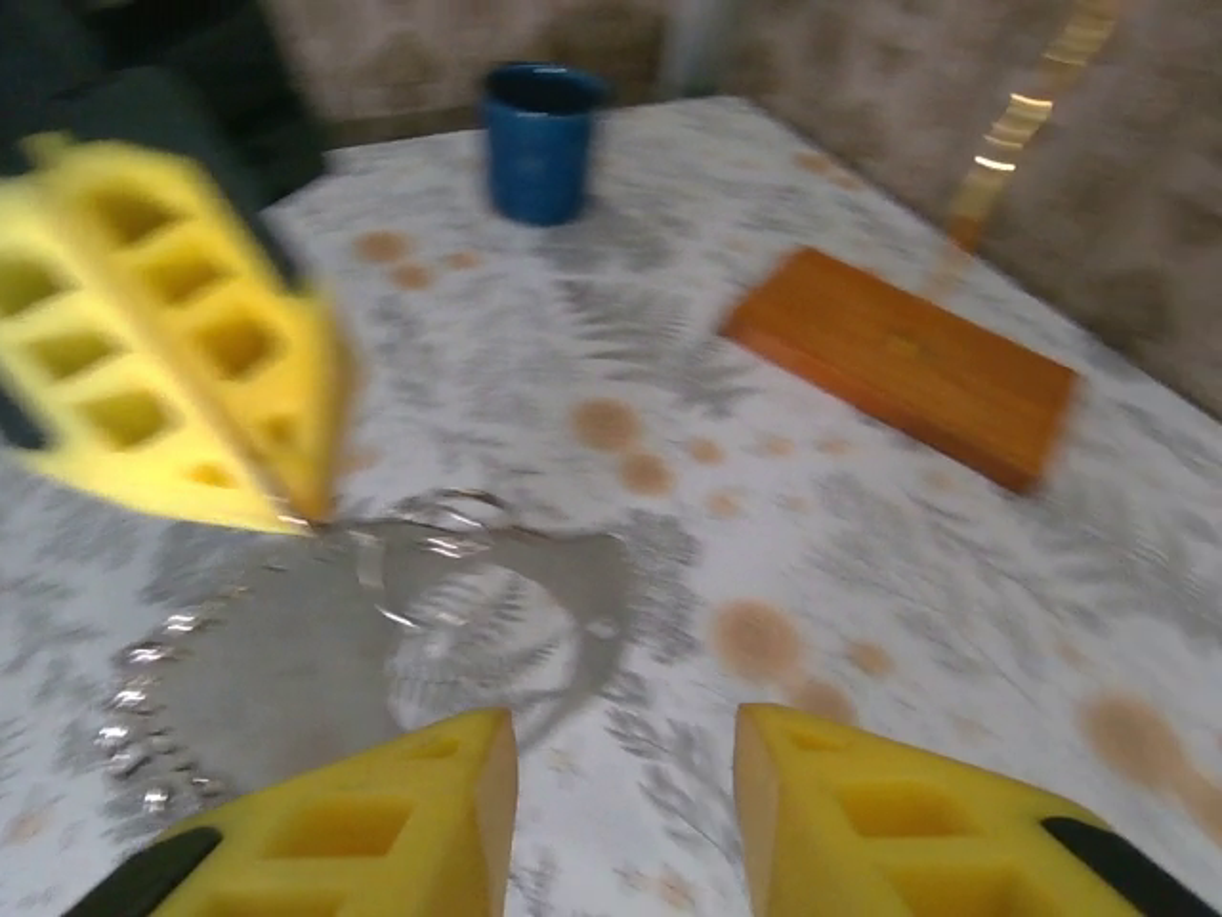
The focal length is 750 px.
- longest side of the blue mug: 11.6 cm.
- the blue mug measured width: 7.1 cm.
